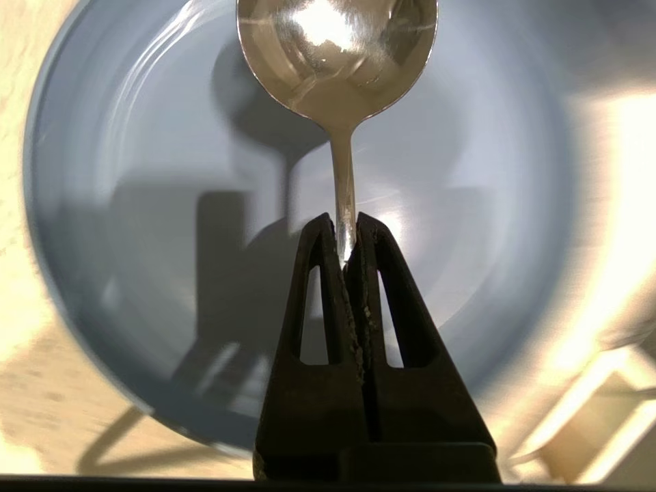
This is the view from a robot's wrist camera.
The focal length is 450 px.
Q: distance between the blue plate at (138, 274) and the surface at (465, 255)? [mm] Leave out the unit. 130
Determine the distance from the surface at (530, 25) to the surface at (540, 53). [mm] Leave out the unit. 12
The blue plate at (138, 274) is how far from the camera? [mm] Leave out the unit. 170
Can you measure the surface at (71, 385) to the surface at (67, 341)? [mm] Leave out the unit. 17
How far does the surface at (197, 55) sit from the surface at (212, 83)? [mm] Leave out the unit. 13
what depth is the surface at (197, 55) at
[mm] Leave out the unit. 176
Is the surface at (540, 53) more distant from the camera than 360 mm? no
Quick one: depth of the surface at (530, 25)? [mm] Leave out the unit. 187
